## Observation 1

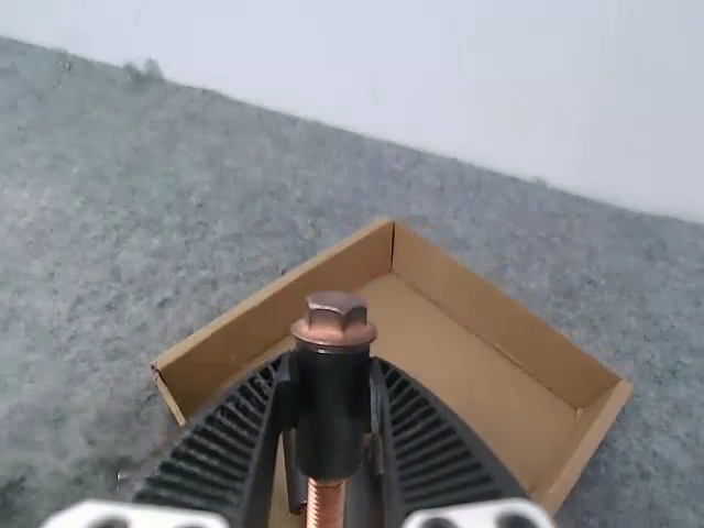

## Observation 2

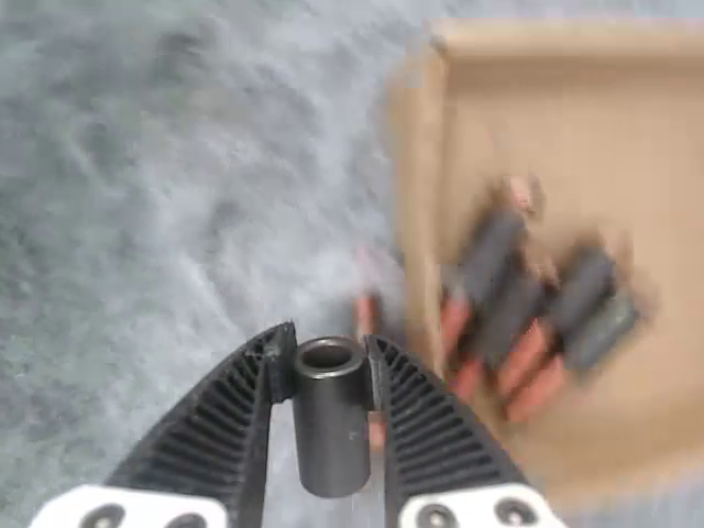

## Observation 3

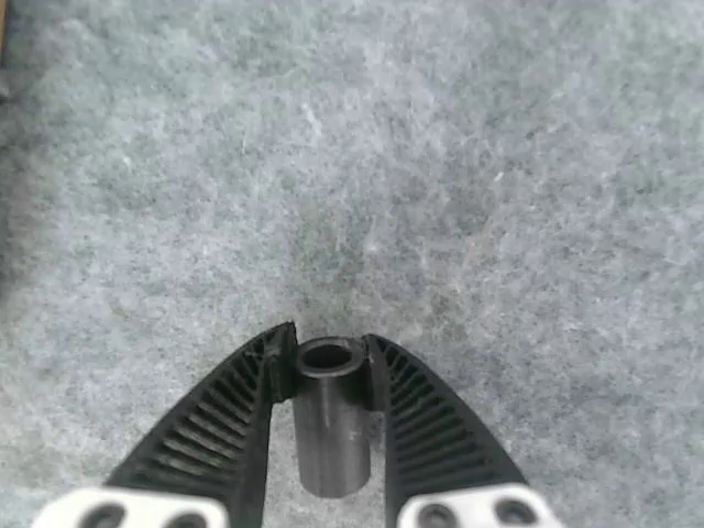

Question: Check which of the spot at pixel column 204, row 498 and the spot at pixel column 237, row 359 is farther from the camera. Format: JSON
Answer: {"result": "spot at pixel column 237, row 359"}

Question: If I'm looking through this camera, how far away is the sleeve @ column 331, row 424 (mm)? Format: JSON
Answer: {"result_mm": 112}

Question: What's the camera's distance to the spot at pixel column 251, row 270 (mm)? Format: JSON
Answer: {"result_mm": 127}

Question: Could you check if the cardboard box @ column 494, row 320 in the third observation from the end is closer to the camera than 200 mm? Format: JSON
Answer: {"result": false}

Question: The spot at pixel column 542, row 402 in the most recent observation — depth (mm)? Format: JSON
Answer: {"result_mm": 131}

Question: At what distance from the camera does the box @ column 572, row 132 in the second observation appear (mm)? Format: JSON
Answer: {"result_mm": 202}

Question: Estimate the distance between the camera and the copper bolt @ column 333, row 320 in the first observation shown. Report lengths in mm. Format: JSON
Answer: {"result_mm": 116}

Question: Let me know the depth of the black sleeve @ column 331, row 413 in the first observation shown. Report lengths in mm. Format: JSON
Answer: {"result_mm": 117}

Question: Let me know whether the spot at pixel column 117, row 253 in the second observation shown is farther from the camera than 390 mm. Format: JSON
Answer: {"result": false}

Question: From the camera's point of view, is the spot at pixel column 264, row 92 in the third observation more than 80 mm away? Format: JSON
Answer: {"result": true}

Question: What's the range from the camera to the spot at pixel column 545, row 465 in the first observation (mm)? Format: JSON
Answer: {"result_mm": 231}

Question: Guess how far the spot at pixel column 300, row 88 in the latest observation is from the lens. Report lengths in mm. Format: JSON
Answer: {"result_mm": 121}

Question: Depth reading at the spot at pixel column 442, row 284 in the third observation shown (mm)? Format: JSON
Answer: {"result_mm": 127}

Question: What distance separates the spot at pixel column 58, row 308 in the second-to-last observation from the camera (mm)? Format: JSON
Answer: {"result_mm": 158}

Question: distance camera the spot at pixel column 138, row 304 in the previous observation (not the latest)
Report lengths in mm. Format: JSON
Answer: {"result_mm": 164}

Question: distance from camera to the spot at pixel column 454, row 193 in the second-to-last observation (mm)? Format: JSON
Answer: {"result_mm": 190}

